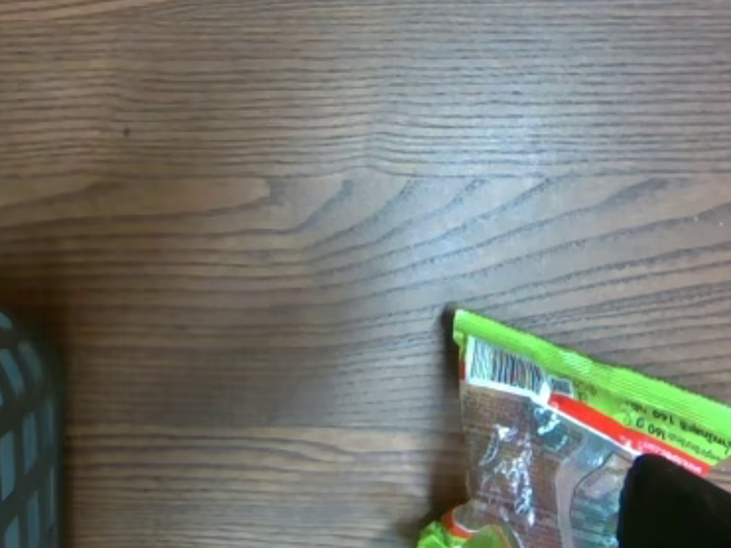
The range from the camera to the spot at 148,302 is 31.0 centimetres.
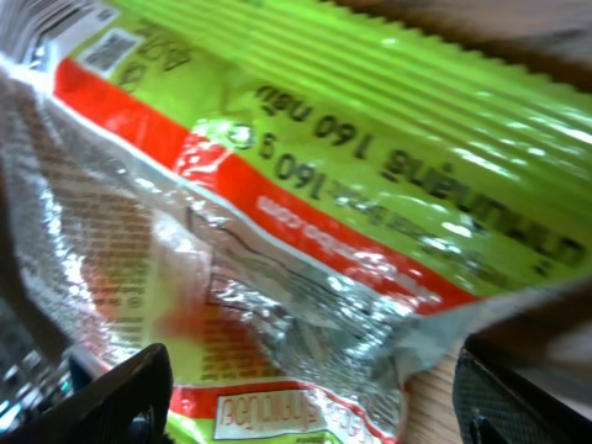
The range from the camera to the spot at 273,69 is 8.3 centimetres.
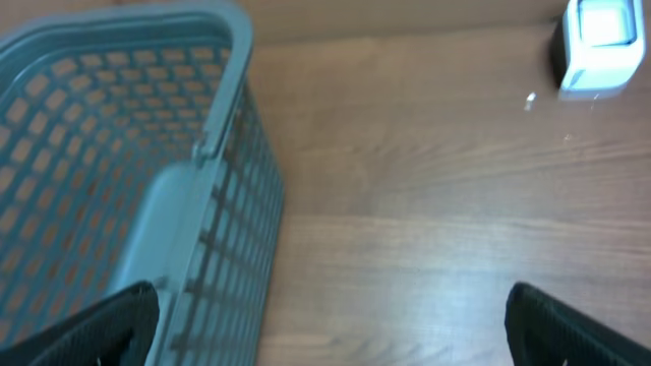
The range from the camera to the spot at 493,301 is 39.9 centimetres.
